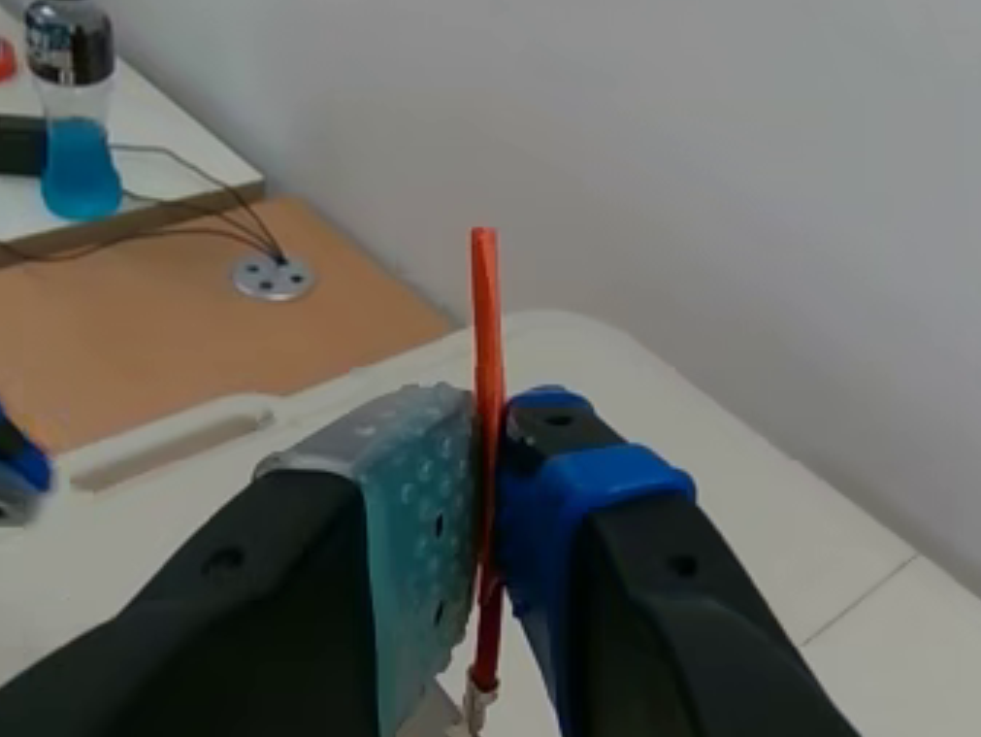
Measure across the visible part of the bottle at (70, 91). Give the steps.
Physical span ~ 5.9 cm
Endpoints: (38, 93), (110, 89)
Apparent span = sqrt((110 - 38)**2 + (93 - 89)**2) = 72 px
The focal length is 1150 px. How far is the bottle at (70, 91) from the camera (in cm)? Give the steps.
Depth = focal length * physical span / apparent span = 1150 * 5.9 / 72 = 94.2 cm
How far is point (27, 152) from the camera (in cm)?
105.4
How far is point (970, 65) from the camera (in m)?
0.633
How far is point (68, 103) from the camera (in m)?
0.993
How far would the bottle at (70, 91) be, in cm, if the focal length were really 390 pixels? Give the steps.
Depth = focal length * physical span / apparent span = 390 * 5.9 / 72 = 32.0 cm
